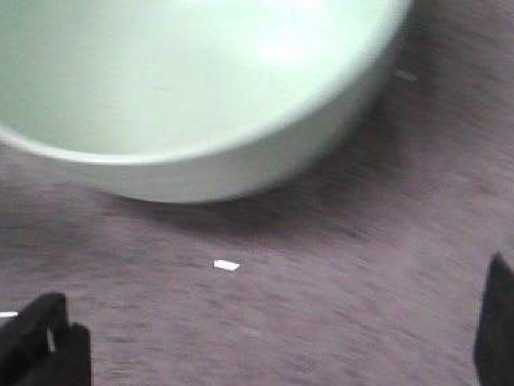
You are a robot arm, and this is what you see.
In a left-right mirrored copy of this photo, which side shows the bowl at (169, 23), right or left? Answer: right
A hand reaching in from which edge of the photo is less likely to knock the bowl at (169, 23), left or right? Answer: right
